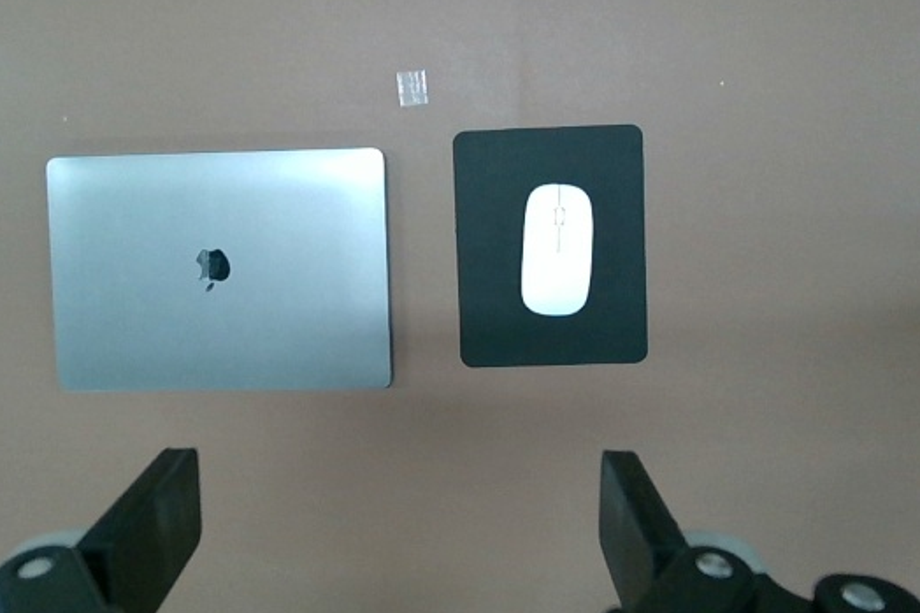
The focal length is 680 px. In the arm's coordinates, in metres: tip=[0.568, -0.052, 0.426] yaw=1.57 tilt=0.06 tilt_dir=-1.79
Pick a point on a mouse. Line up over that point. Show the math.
Mouse: pixel (557, 241)
Spot straight below the gripper: (465, 244)
Offset right in the image ≈ 0.080 m
Offset up in the image ≈ 0.001 m
Image right, in the arm's axes = (cos(yaw), sin(yaw)) = (cos(1.57), sin(1.57)) = (0.001, 1.000)
Image up, in the arm's axes = (-sin(yaw), cos(yaw)) = (-1.000, 0.001)
Move = offset right * image right + offset up * image up = 0.080 * (0.001, 1.000) + 0.001 * (-1.000, 0.001) = (-0.001, 0.080) m
Goal = tip + move = (0.568, -0.052) + (-0.001, 0.080) = (0.567, 0.028) m
Distance to move = sqrt((-0.001)^2 + 0.080^2) = 0.080 m
Already lined up (within 0.02 m)? 0.080 >= 0.02, so no
